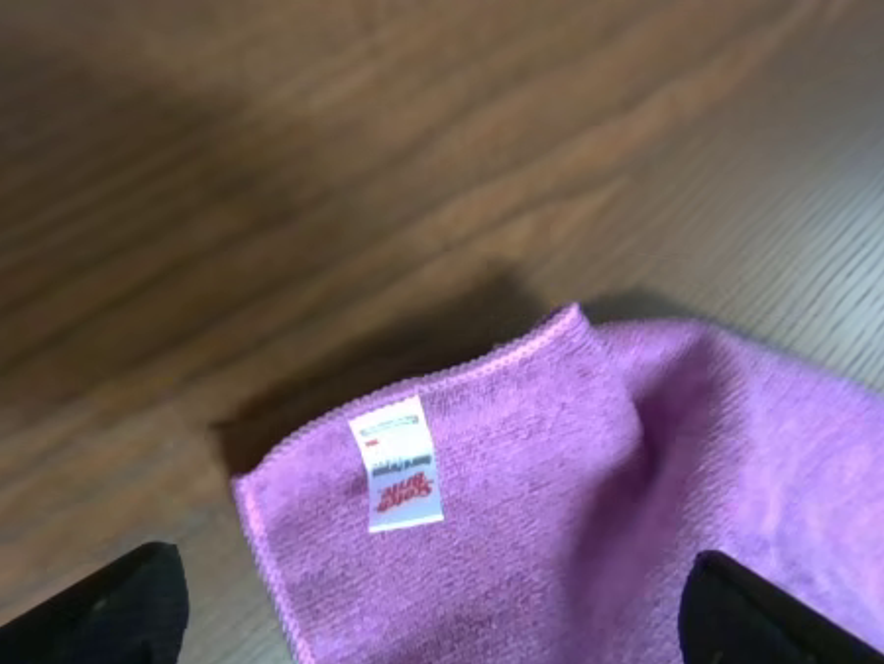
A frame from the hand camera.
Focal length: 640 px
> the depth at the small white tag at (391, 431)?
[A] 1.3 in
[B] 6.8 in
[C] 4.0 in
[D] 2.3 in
B
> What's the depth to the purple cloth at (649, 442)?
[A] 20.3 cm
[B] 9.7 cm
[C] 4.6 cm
A
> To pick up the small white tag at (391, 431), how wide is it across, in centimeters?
1.9 cm
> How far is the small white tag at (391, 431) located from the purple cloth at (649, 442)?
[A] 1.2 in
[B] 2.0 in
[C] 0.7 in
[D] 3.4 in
D
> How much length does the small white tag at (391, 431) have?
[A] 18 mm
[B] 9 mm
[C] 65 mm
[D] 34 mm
D
